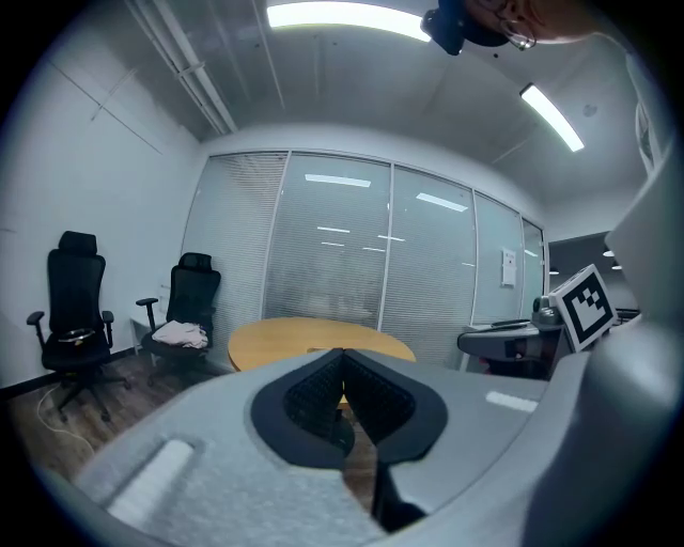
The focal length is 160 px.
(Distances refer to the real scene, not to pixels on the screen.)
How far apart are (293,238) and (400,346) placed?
1238 millimetres

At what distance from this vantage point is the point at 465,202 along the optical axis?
159.0 centimetres

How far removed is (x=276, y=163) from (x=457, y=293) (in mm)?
2405

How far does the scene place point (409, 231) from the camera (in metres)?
1.516

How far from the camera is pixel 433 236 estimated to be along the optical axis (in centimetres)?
153.1

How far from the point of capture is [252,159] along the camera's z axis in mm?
1458

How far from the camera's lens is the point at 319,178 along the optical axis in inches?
58.78

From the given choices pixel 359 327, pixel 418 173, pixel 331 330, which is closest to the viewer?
pixel 331 330

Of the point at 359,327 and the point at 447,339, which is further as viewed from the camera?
the point at 447,339

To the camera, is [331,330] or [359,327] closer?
[331,330]

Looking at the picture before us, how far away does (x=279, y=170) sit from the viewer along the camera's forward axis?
1471 millimetres

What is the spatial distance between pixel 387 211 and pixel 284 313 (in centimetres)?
139.3

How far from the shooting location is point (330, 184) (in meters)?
1.497

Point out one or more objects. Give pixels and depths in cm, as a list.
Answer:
- table (279, 340): 77.5 cm

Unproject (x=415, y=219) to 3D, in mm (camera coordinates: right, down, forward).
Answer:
(744, -533, 1526)

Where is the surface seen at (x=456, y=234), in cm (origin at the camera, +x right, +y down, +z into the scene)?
(127.4, -41.3, 155.5)

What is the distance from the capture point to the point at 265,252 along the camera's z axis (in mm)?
1424

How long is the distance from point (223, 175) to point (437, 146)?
2645 mm
